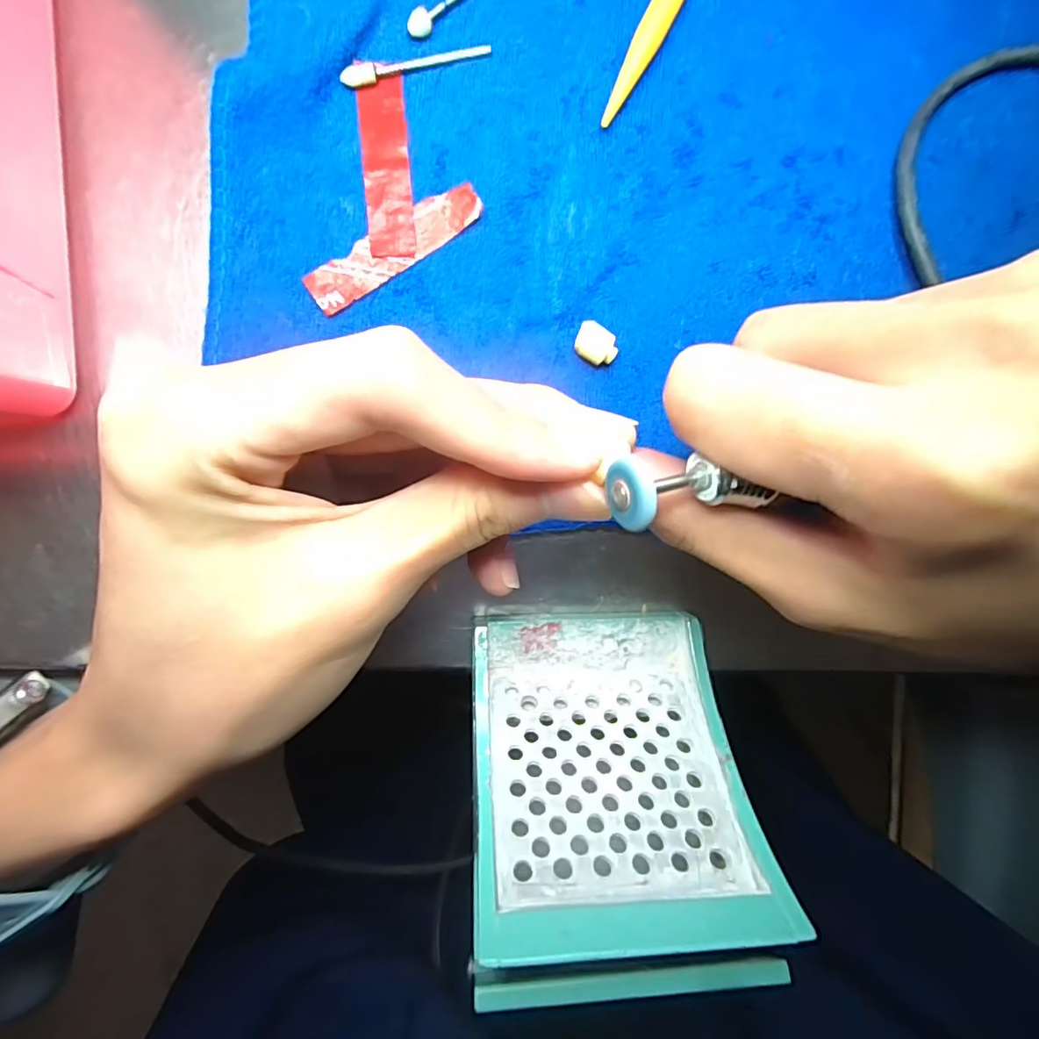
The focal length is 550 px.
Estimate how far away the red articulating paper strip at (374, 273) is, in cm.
16.9
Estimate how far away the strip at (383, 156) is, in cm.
16.8
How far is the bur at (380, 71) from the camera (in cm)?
16.7
